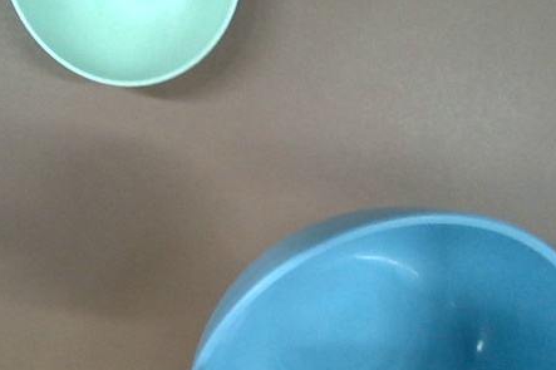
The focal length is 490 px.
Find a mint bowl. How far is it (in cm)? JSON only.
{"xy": [121, 1], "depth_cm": 31.7}
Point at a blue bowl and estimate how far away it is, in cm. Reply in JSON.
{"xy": [417, 365], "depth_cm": 19.5}
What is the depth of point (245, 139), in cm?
35.9
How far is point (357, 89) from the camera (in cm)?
35.3
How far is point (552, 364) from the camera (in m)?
0.158
